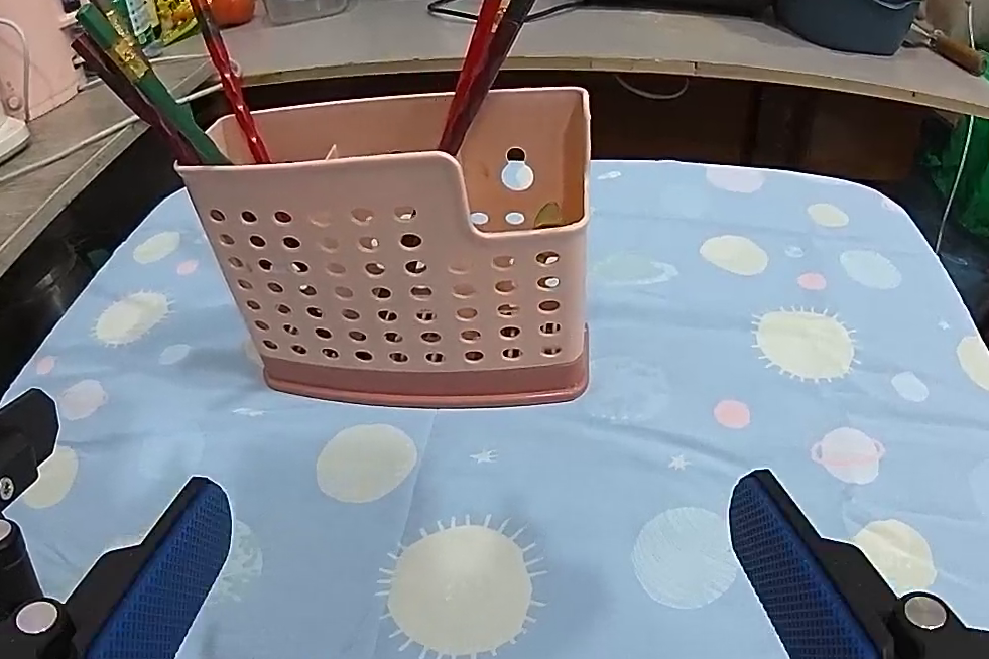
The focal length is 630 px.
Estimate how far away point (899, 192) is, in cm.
83.0
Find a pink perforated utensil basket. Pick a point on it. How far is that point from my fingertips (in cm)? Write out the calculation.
Where the fingertips would meet: pixel (487, 482), depth ≈ 12.9 cm
Pink perforated utensil basket: pixel (390, 272), depth ≈ 27.4 cm
Forward = object depth - fingertip depth = 27.4 - 12.9 = 14.5 cm
Right of the fingertips ≈ -4.2 cm
Down from the fingertips ≈ -5.3 cm
Straight-line distance = √(forward² + right² + down²) = √(14.5² + (-4.2)² + (-5.3)²) = 16.0 cm
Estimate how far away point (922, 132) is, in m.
0.76
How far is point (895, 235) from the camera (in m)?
0.41
